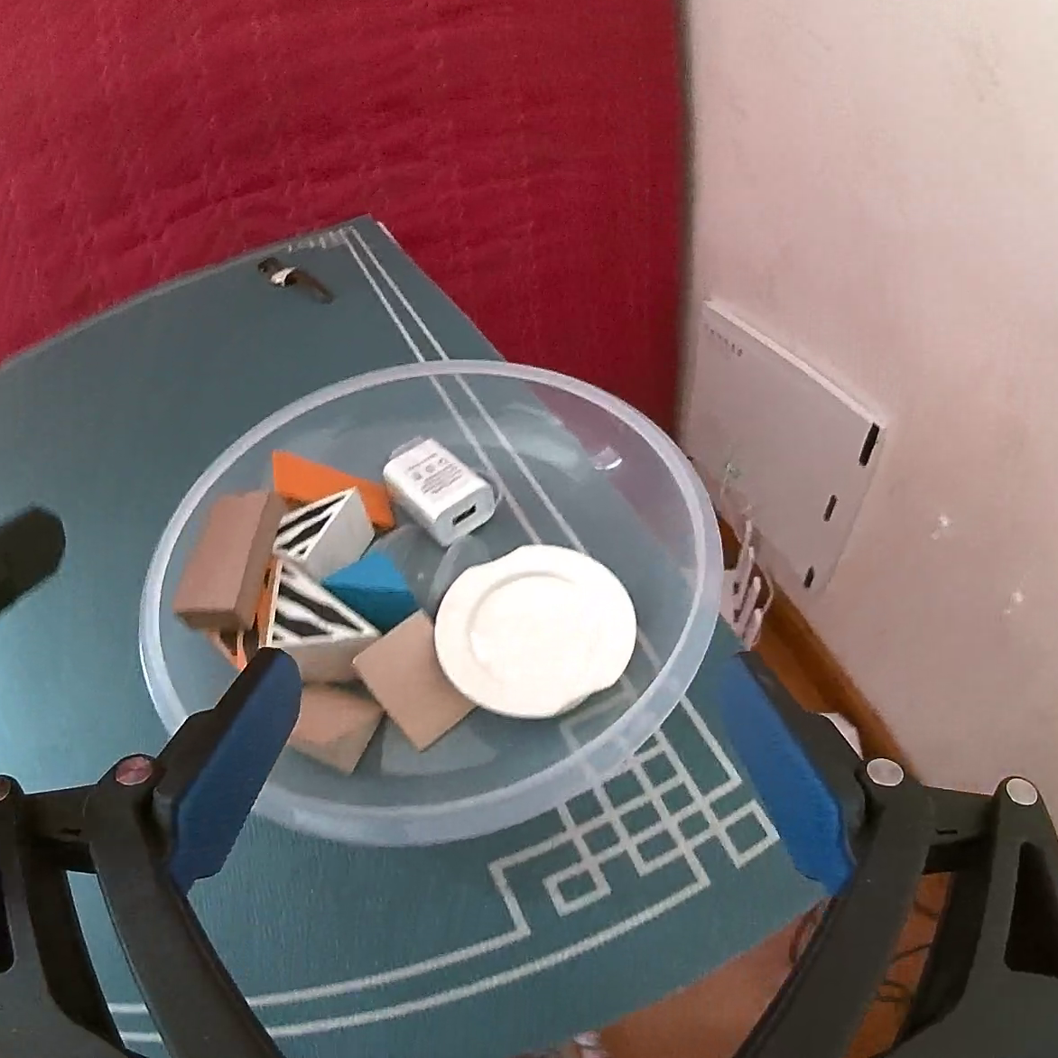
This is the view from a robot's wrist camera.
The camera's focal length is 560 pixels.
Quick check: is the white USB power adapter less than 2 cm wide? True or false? false
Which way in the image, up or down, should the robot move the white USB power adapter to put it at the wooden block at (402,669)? down
